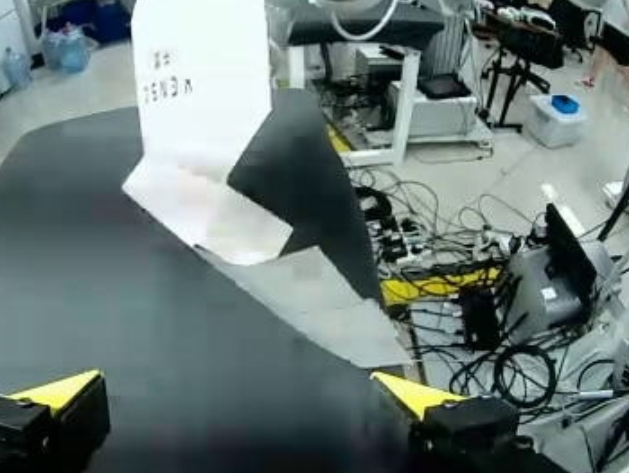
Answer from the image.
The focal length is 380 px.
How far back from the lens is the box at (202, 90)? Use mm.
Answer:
approximately 194 millimetres
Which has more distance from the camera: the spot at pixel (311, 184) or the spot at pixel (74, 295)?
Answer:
the spot at pixel (311, 184)
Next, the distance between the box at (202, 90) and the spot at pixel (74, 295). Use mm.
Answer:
approximately 339 millimetres
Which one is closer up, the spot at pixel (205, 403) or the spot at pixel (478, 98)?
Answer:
the spot at pixel (205, 403)
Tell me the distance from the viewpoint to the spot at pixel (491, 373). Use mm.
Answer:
approximately 1005 millimetres
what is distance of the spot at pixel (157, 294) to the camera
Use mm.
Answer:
approximately 403 millimetres
